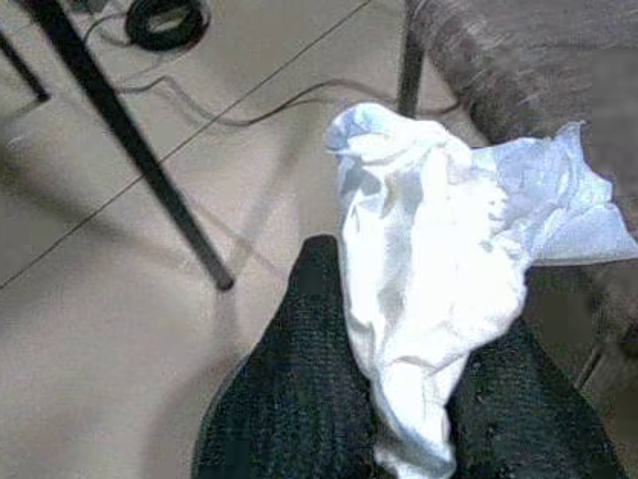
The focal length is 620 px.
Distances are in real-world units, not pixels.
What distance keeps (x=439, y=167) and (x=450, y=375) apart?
26 mm

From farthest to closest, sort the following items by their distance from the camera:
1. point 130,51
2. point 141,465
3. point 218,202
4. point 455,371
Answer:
1. point 130,51
2. point 218,202
3. point 141,465
4. point 455,371

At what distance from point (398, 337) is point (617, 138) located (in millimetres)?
395

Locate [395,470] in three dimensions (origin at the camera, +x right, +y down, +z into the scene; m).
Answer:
(0.008, 0.025, 0.066)

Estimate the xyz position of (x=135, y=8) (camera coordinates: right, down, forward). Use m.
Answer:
(-0.345, -0.435, 1.162)

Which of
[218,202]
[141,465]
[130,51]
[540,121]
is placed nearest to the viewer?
[540,121]

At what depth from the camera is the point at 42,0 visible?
0.476m

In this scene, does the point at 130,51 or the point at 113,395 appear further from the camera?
the point at 130,51

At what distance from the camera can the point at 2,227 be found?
0.987 metres

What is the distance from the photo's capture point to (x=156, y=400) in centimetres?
80.2

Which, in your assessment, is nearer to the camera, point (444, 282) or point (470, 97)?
point (444, 282)

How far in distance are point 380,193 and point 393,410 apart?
0.028 m

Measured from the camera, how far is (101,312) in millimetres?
879

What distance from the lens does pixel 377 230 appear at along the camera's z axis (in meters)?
0.074

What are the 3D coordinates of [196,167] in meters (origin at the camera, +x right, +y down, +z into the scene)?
(-0.191, -0.113, 0.977)

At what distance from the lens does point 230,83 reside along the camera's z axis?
1.062 metres

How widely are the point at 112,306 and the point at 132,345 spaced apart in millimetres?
69

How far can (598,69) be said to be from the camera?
44.0 cm

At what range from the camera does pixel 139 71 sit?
3.673 feet

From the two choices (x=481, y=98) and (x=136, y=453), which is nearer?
(x=481, y=98)

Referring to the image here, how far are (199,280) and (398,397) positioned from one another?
2.721ft

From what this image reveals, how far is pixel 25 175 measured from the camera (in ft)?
3.400

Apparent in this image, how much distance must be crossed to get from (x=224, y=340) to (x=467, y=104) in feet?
1.565
